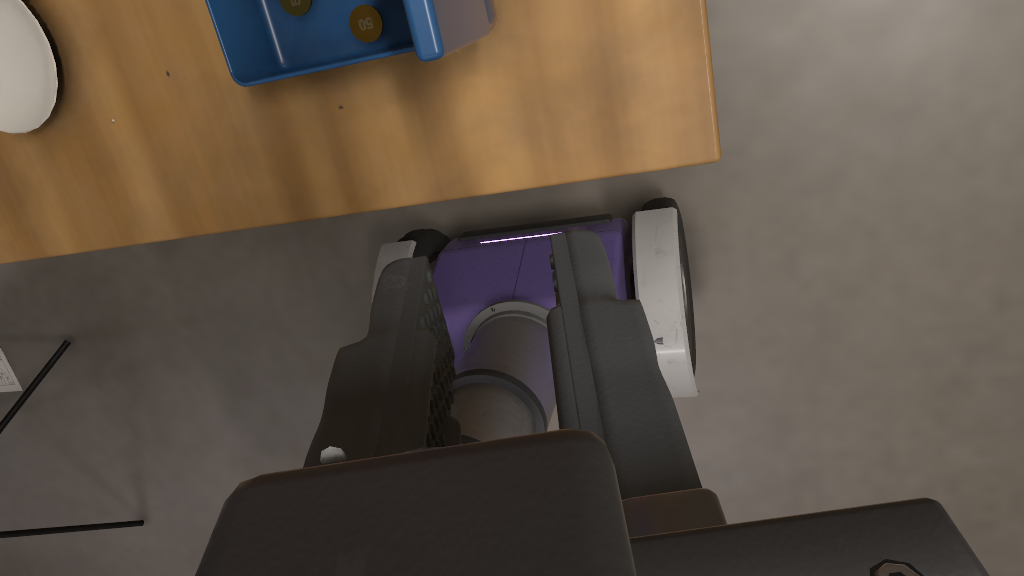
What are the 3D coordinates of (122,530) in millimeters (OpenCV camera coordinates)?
(-1217, 758, 2212)

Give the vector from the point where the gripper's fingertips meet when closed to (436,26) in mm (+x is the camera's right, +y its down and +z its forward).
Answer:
(-24, -93, 89)

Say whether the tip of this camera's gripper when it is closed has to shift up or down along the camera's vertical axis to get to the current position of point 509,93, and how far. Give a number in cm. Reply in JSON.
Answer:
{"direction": "up", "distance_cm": 13.5}

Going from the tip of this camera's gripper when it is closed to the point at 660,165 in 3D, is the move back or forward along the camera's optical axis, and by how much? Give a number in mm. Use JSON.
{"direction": "forward", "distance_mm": 320}

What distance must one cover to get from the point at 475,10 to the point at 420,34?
118 mm

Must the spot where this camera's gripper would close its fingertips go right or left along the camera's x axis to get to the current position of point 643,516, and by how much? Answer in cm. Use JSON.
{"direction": "right", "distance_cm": 1.8}

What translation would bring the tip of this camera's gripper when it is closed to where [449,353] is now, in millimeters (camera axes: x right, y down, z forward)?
(-11, 12, -3)

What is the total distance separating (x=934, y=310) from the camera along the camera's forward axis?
1.342m

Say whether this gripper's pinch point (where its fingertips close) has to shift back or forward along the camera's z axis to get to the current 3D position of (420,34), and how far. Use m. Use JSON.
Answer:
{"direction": "forward", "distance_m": 0.089}

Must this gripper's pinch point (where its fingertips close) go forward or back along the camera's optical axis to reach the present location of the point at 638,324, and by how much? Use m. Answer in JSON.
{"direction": "back", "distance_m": 0.041}

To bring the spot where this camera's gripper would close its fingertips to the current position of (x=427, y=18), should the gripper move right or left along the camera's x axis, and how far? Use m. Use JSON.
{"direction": "left", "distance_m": 0.026}

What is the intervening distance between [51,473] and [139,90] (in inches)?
83.13

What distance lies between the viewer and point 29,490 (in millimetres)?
2243

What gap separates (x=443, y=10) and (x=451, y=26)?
1.2cm

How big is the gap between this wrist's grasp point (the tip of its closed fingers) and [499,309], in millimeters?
976

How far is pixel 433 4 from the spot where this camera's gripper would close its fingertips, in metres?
0.135

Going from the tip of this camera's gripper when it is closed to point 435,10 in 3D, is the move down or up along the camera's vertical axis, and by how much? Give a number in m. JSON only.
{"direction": "up", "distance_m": 0.099}

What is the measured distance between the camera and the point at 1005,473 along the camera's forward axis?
56.65 inches

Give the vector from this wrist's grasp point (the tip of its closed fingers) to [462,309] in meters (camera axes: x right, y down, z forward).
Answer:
(-0.079, 0.034, 1.012)

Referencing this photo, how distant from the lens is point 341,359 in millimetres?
123
